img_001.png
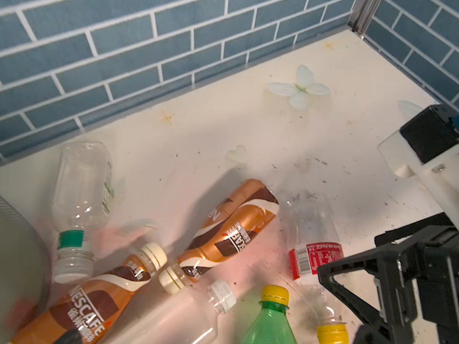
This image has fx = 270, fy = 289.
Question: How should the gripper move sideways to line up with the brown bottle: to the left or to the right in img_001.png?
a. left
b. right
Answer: a.

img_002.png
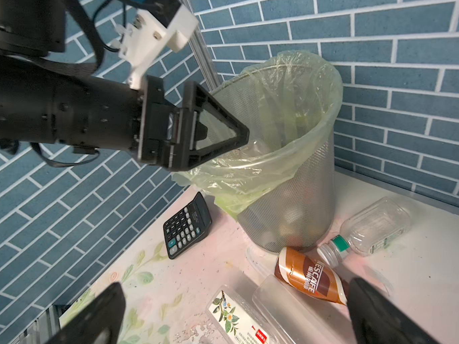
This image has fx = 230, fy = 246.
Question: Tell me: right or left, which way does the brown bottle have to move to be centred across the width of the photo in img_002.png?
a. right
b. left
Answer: b.

